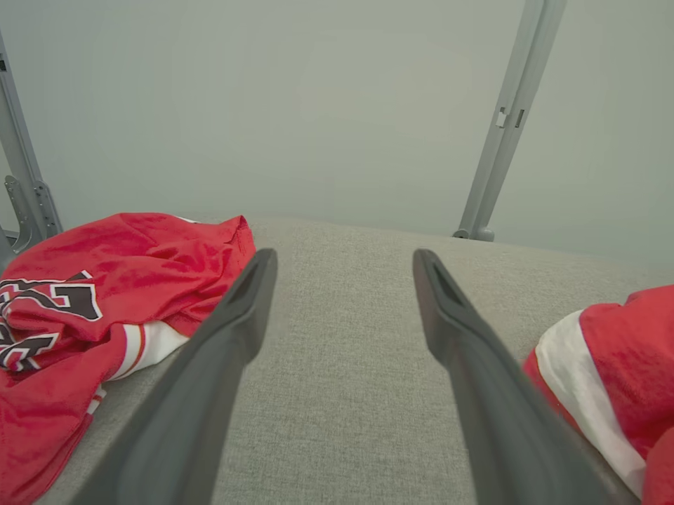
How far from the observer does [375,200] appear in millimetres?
744

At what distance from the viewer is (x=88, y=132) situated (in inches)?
27.60

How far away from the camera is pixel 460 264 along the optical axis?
0.39 metres

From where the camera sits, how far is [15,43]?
2.008 ft

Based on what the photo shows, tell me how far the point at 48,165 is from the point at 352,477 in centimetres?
92.3

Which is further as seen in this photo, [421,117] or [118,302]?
[421,117]

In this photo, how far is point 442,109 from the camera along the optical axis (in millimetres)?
636

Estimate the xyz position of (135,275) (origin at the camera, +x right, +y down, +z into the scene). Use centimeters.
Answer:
(-16.0, 1.9, 27.1)

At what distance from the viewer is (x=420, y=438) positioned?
0.712 ft

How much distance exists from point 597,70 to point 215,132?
72.7 cm

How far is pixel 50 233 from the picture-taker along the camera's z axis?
82.8 cm

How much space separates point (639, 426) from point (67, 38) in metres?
0.95

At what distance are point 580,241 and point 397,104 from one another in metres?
0.53

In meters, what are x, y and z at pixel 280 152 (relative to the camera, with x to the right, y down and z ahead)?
(-0.116, -0.208, 0.701)

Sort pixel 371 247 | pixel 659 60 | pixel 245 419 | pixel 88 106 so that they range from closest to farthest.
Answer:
pixel 245 419, pixel 371 247, pixel 659 60, pixel 88 106

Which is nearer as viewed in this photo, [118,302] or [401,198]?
[118,302]

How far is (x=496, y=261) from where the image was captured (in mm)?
413

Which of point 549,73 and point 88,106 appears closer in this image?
point 549,73

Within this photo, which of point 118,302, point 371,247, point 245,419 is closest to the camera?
point 245,419

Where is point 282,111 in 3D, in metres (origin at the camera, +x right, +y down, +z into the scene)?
(-0.105, -0.276, 0.656)

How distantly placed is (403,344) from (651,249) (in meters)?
0.83

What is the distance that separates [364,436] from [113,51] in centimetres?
77.2

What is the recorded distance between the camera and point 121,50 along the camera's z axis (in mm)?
612
